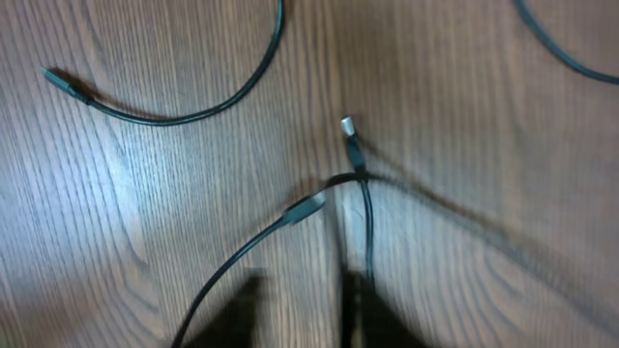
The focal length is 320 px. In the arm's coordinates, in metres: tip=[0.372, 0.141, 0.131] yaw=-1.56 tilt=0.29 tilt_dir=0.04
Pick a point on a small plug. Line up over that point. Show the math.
Small plug: at (70, 88)
Where the gripper would land: (310, 188)
Gap right in the image ≈ -0.170 m
Gap up in the image ≈ 0.070 m
Image right, in the arm's axes = (cos(yaw), sin(yaw)) = (cos(-1.56), sin(-1.56)) = (0.011, -1.000)
Image up, in the arm's axes = (-sin(yaw), cos(yaw)) = (1.000, 0.011)
Move = gap right × image right + gap up × image up = -0.170 × (0.011, -1.000) + 0.070 × (1.000, 0.011) = (0.068, 0.171) m
Goal = tip + move = (0.372, 0.141) + (0.068, 0.171) = (0.440, 0.312) m
Length of the move = √(0.068² + 0.171²) = 0.184 m
Lined up before moving (within 0.02 m)? 0.184 ≥ 0.02, so no
